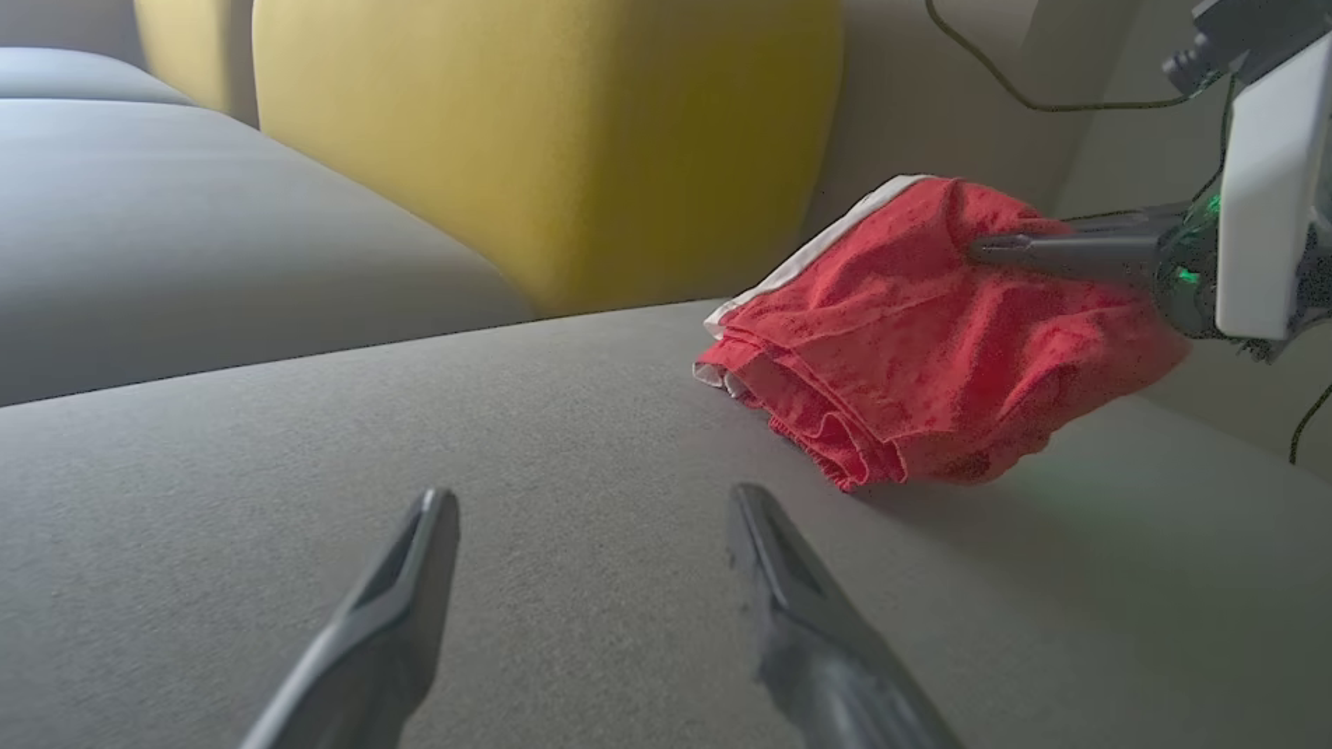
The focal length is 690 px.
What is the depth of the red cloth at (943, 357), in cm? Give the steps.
True size: about 13.0 cm
Endpoints: (853, 228), (1014, 460)
Size in the image = sqrt((1014 - 853)^2 + (460 - 228)^2) = 282 px
Distance = focal length * true size / size in the image = 690 * 13.0 / 282 = 31.8 cm
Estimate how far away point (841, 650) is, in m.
0.068
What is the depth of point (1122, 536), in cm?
32.2
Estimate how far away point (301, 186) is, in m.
0.818
